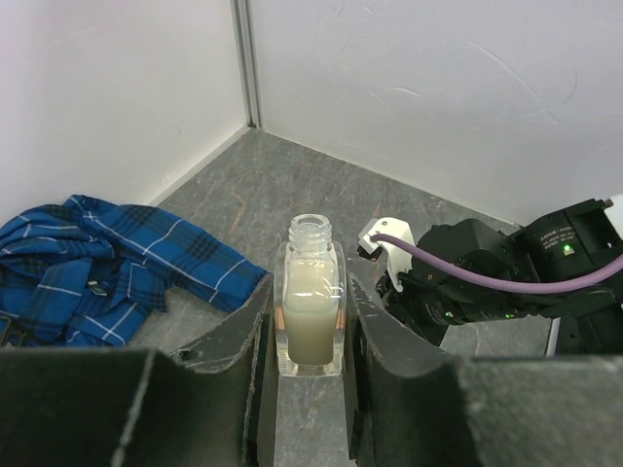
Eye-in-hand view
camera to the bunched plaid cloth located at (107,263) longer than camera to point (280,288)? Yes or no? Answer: Yes
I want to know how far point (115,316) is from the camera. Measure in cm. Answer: Point (115,316) sits about 52.9 centimeters away.
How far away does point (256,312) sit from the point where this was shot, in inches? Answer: Looks like 4.1 inches.
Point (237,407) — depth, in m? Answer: The depth is 0.060 meters.
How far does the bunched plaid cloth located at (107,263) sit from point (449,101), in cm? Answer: Close to 62.9 centimeters.
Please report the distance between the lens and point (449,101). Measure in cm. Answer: It's 68.1 centimeters away.
